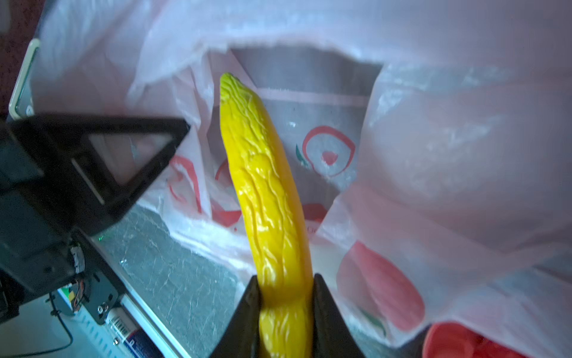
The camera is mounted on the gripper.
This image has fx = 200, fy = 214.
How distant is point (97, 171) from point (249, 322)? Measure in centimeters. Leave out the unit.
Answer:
11.9
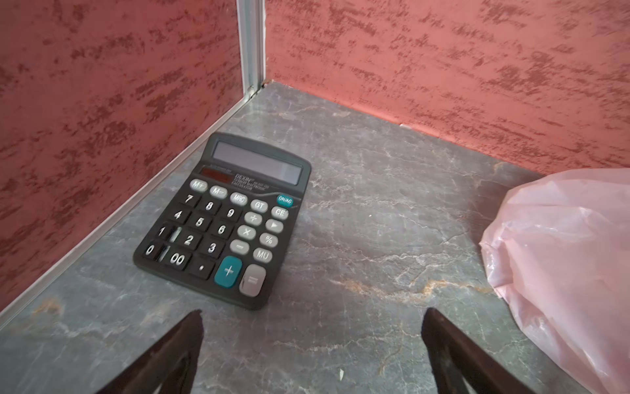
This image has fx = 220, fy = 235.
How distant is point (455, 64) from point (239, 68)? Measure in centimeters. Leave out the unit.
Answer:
37.1
